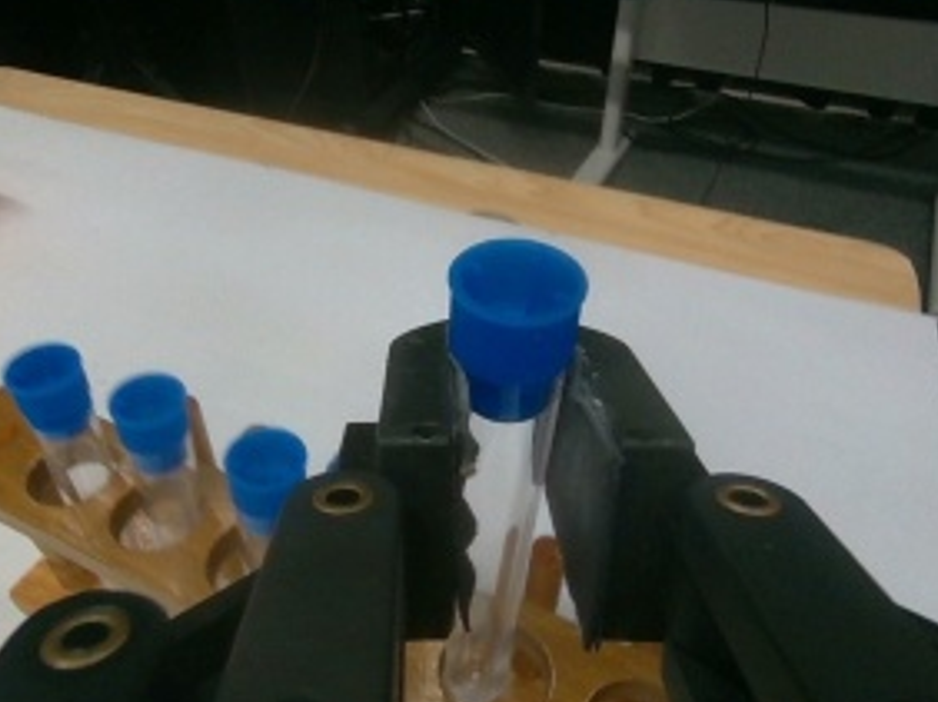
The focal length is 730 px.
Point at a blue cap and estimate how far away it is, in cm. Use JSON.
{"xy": [517, 284], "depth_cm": 7.3}
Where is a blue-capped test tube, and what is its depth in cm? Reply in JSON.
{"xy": [144, 404], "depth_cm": 15.6}
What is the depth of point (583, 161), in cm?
181.2
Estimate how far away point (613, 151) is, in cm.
174.1
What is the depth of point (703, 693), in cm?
6.9
